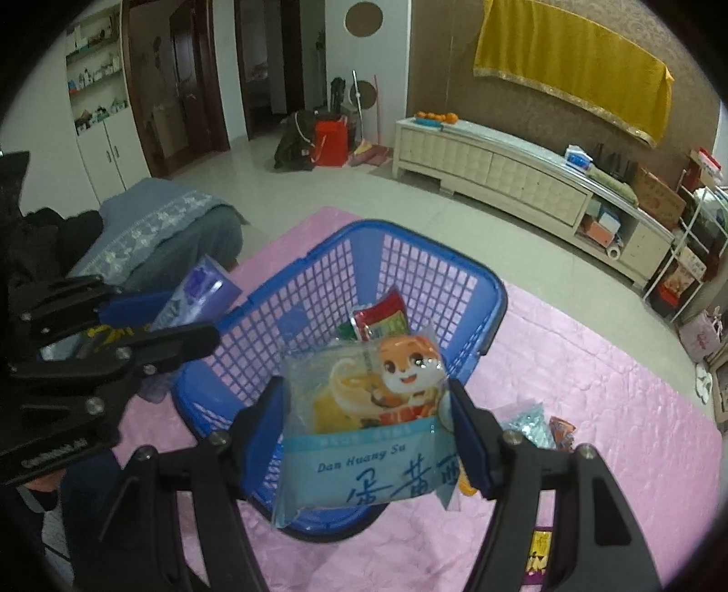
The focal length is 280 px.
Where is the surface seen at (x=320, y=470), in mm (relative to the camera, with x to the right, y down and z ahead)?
(-16, 57, 88)

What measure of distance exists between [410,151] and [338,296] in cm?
144.0

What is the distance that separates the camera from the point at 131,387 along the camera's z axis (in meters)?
0.073

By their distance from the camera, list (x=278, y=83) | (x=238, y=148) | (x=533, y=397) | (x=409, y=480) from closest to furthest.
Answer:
1. (x=409, y=480)
2. (x=533, y=397)
3. (x=238, y=148)
4. (x=278, y=83)

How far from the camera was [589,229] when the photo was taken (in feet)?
3.511

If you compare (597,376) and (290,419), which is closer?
(290,419)

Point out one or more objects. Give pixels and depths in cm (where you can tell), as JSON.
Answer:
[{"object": "light-blue egg-yolk pastry packet", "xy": [364, 428], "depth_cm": 9.5}, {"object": "basket", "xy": [437, 255], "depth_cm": 26.7}, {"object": "cloth", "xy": [614, 392]}]

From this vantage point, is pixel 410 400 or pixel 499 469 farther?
pixel 410 400

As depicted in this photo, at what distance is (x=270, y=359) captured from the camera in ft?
0.893

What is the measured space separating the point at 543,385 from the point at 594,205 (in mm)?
1346

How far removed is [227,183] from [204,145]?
1.287 metres

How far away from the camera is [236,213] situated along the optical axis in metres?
0.675

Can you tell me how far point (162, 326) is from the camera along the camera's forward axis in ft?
0.357

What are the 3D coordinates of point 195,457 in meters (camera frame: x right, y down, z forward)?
(-0.047, 0.041, 0.059)

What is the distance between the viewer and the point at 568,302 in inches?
38.35

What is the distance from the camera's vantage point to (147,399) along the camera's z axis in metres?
0.103

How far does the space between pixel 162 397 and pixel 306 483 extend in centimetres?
8.7

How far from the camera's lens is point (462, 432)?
86 mm
